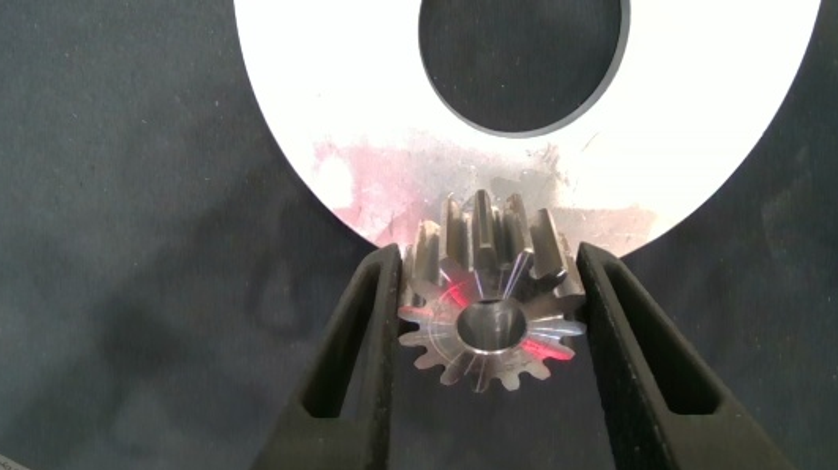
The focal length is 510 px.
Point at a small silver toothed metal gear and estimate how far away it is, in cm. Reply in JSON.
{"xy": [493, 286], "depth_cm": 10.8}
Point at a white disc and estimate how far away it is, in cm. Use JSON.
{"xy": [624, 166], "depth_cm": 13.8}
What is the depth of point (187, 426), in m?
0.199
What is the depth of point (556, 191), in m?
0.142
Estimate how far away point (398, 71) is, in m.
0.125
